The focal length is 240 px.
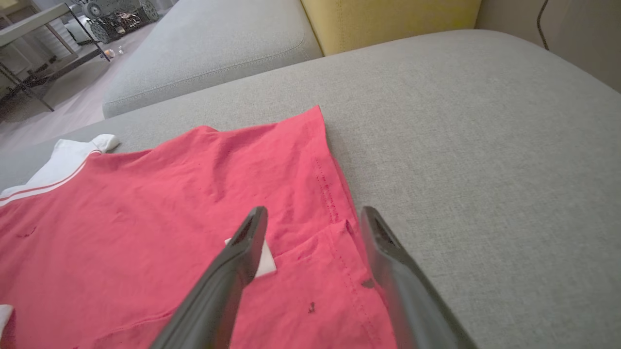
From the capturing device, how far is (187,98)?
38.0cm

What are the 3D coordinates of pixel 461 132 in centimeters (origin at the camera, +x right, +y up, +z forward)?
(13.9, 5.8, 22.1)

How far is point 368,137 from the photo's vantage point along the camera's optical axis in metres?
0.236

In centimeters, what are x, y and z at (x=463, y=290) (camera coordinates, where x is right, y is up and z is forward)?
(9.7, -6.2, 15.1)

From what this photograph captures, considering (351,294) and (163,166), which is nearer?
(351,294)

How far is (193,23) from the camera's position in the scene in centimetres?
67.4

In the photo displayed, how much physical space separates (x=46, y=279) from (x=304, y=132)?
278mm

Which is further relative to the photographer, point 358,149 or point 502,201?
point 358,149

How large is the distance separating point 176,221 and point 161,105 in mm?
266

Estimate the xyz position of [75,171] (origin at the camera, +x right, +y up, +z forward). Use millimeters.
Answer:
(-303, 29, 296)

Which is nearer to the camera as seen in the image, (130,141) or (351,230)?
(351,230)

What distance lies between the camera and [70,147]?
1.151ft

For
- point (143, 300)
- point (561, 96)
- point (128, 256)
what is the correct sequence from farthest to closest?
1. point (561, 96)
2. point (128, 256)
3. point (143, 300)

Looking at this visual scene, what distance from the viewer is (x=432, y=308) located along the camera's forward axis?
6.5 centimetres

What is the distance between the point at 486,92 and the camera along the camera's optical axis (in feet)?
0.824

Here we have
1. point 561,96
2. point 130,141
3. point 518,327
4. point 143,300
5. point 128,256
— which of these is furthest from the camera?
point 130,141

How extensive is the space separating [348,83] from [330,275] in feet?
0.804

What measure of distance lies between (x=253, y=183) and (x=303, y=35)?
50.7 centimetres

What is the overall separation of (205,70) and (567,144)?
61.6 cm

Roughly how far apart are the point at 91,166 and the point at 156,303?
22.2cm

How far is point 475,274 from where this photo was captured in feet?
0.507

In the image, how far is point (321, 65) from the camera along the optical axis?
1.191 ft

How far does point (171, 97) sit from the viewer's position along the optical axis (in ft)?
1.801
